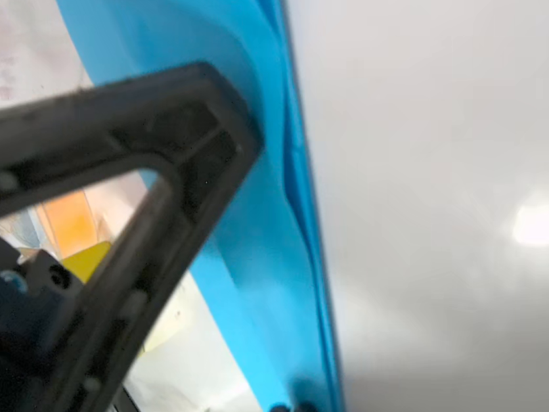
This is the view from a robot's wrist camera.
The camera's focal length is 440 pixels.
Question: depth of the spot at pixel x=427, y=228
Measure in millimeters. Format: JSON
Answer: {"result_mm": 52}

Question: Give an estimate of the distance between the spot at pixel x=330, y=359 and the spot at pixel x=295, y=173. Measure in millimeters. Format: JSON
Answer: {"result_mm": 35}

Question: What distance separates the spot at pixel x=330, y=359 from the camera? Measure in millimeters. Format: JSON
Answer: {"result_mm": 82}

Question: For this image, is the spot at pixel x=368, y=284 less than 200 mm away from the camera? Format: JSON
Answer: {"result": true}

Question: how far away is the spot at pixel x=249, y=129 from the camera in this shot
Measure in millimeters. Format: JSON
Answer: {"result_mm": 68}

Question: Give the depth of the spot at pixel x=72, y=142 relative to the camera. Measure in millimeters. Format: JSON
Answer: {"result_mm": 61}

Question: Depth reading at the spot at pixel x=295, y=173? Measure in millimeters. Format: JSON
Answer: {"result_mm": 68}

